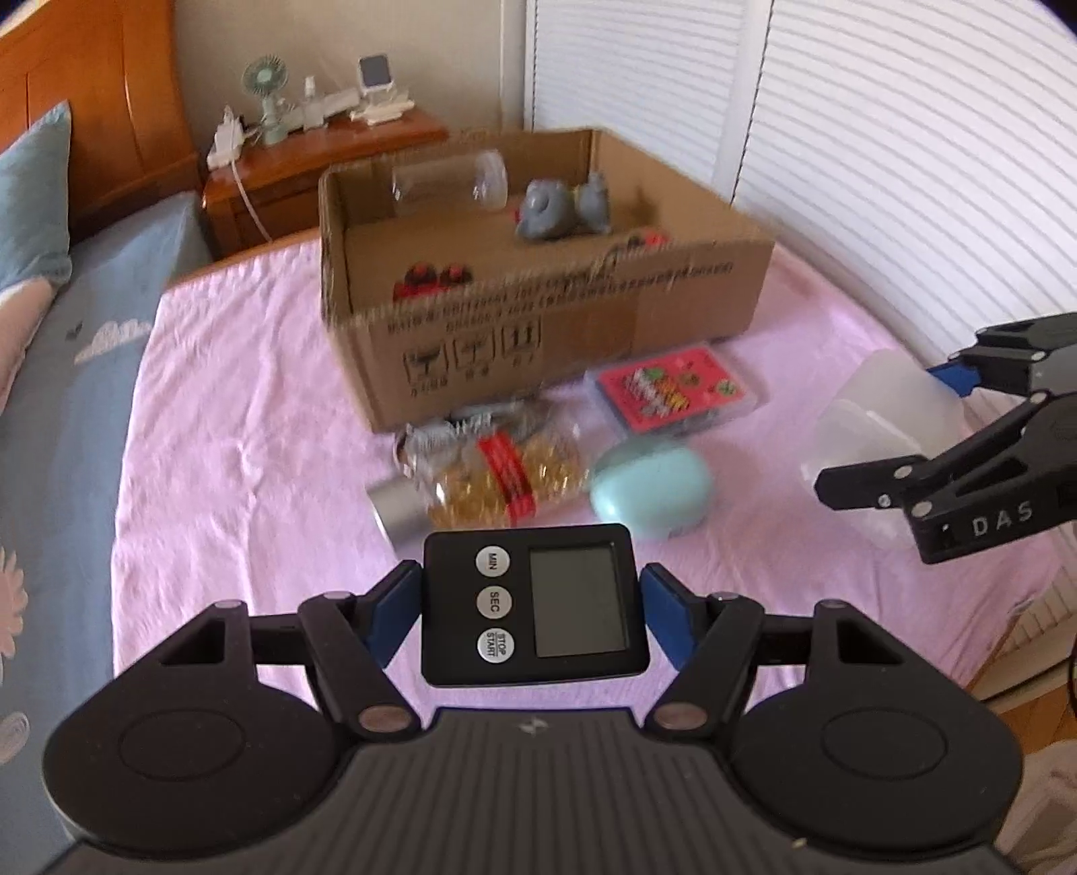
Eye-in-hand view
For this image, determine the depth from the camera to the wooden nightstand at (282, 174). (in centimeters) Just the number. 70.8
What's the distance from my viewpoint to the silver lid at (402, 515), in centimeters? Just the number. 18.7
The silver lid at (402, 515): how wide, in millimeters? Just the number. 21
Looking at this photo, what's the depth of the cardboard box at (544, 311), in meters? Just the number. 0.235
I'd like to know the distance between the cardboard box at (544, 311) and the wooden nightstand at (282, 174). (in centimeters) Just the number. 77.7
